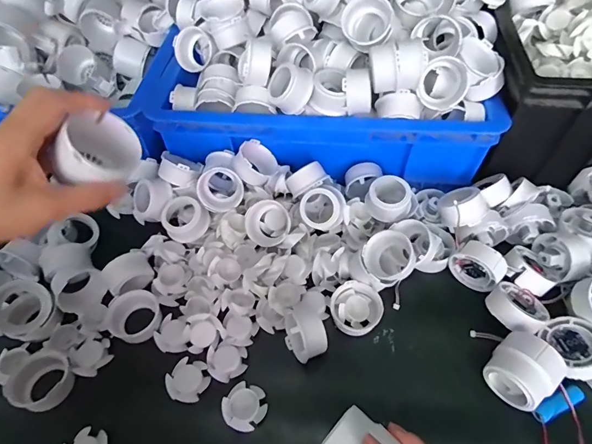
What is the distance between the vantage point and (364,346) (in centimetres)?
40.5

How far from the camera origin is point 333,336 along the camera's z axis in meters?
0.416

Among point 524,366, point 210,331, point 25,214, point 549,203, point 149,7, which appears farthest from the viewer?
point 149,7

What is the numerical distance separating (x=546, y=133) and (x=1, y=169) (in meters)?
0.547

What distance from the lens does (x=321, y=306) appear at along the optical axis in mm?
420

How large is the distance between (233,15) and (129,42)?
0.734 ft

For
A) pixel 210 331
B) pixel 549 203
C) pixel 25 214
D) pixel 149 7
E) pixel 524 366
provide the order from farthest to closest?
1. pixel 149 7
2. pixel 549 203
3. pixel 210 331
4. pixel 524 366
5. pixel 25 214

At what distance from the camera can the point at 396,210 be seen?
1.464 ft

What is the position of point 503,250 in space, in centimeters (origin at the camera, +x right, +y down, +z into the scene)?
(24.2, 3.4, 44.9)

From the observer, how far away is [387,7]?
41.0 cm

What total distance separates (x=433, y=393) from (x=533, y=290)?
6.14 inches

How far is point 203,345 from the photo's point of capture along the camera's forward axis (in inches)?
15.63

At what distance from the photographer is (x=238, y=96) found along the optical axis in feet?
1.480

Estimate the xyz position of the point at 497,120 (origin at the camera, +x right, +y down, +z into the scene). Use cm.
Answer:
(22.5, -11.4, 43.0)

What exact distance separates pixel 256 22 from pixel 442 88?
10.10 inches

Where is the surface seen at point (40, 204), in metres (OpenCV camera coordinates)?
(-0.179, -0.012, 0.269)

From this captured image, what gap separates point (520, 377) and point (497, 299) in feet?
0.267

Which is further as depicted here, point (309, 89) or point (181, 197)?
point (181, 197)

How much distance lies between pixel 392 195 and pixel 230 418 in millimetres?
313

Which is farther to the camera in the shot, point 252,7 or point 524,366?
point 252,7

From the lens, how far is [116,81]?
0.619m

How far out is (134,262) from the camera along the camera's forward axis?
1.391 feet

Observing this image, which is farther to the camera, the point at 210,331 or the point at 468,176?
the point at 468,176
